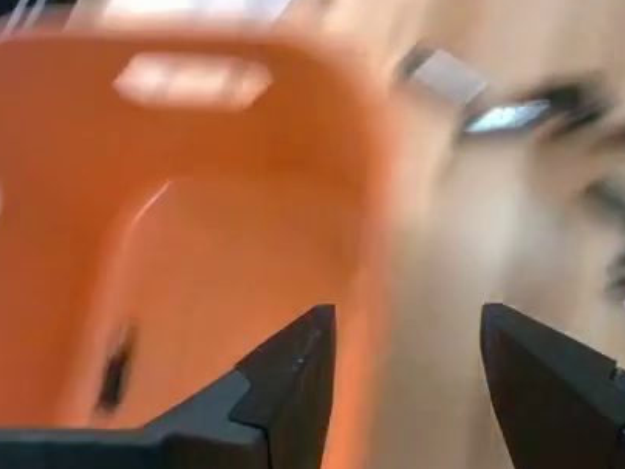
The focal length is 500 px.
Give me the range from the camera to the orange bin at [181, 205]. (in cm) 30.5 cm
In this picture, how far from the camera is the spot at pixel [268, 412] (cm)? 6.1 cm
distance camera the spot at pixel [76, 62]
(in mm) 216 mm
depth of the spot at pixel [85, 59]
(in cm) 21.5 cm
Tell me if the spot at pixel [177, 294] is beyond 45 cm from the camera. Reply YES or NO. NO
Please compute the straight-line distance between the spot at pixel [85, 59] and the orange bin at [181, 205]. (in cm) 10.6 cm
